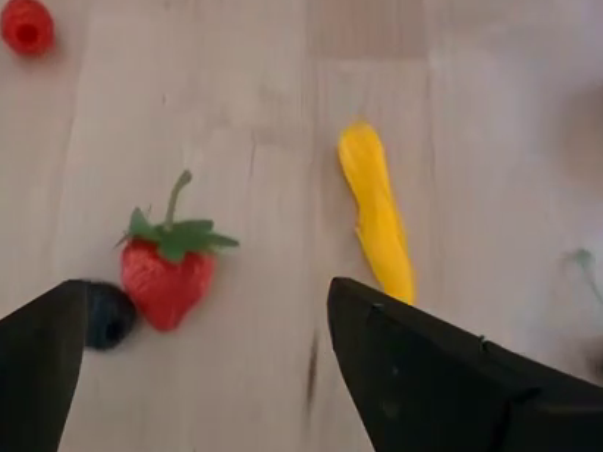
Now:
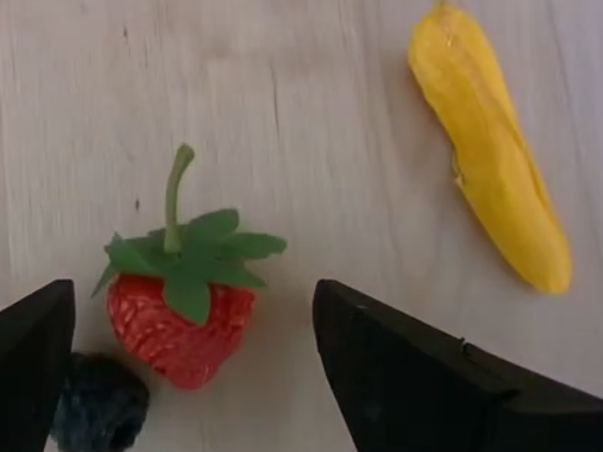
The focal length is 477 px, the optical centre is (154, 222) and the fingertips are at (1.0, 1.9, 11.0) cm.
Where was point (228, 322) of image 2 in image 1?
[193, 280]
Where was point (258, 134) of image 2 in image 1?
[237, 178]
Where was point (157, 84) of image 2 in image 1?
[178, 137]
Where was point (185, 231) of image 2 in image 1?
[176, 225]
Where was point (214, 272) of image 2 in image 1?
[191, 245]
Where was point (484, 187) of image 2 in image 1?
[370, 233]
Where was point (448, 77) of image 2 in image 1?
[357, 163]
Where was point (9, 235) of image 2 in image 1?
[59, 213]
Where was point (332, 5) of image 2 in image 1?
[297, 106]
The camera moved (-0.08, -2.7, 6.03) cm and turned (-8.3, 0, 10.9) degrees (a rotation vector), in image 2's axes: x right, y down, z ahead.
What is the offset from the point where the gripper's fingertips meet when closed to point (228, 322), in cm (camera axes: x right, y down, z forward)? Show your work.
Match in image 1: (193, 280)
Lens distortion: small
Corrected for the turn = (193, 280) rotated by (8.3, 0, -10.9) degrees = (196, 203)
Parallax in y = 203 - 322 = -119 px
Pixels from centre = 203 - 222 = -19 px
Depth = (focal length · move down - pixels from centre · move ahead) / parallax = (477 · (-2.7) - (-19) · 6.03) / (-119) = (-1287.9 - (-114.57)) / (-119) = -1173.33 / (-119) = 9.9 cm
Right of the camera = (x - centre x) · depth / focal length = (228 - 154) · 9.9 / 477 = 1.5 cm
Down from the camera = (y - centre y) · depth / focal length = (322 - 222) · 9.9 / 477 = 2.1 cm
From the fingertips = (right, down, depth) - fingertips = (1.5, 2.1, 9.9) - (1.0, 1.9, 11.0) = (0.5, 0.2, -1.1) cm
Would closing now pinch that exact spot? yes
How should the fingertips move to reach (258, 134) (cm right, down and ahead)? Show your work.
Match in image 1: (237, 178)
Lens distortion: small
Corrected for the turn = (237, 178) rotated by (8.3, 0, -10.9) degrees = (222, 92)
Parallax in y = 92 - 134 = -42 px
Pixels from centre = 92 - 222 = -130 px
Depth = (focal length · move down - pixels from centre · move ahead) / parallax = (477 · (-2.7) - (-130) · 6.03) / (-42) = (-1287.9 - (-783.9)) / (-42) = -504 / (-42) = 12.0 cm
Right of the camera = (x - centre x) · depth / focal length = (258 - 154) · 12.0 / 477 = 2.6 cm
Down from the camera = (y - centre y) · depth / focal length = (134 - 222) · 12.0 / 477 = -2.2 cm
From the fingertips = (right, down, depth) - fingertips = (2.6, -2.2, 12.0) - (1.0, 1.9, 11.0) = (1.6, -4.1, 1.0) cm
Would closing now pinch that exact spot? no
